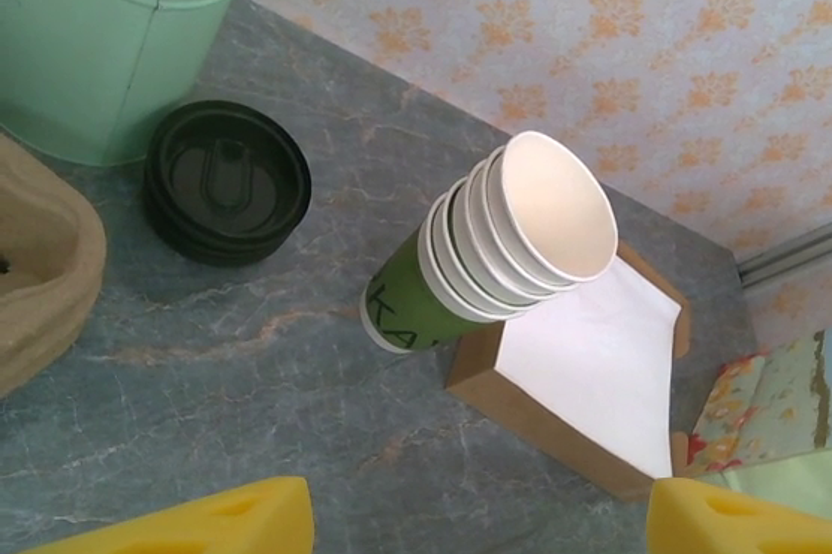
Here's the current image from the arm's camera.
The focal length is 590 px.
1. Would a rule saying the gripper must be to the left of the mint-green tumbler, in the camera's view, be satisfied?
No
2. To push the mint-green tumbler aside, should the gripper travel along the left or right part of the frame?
Left
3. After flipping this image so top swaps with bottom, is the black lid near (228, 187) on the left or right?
Left
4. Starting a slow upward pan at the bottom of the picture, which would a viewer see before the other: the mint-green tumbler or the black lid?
The black lid
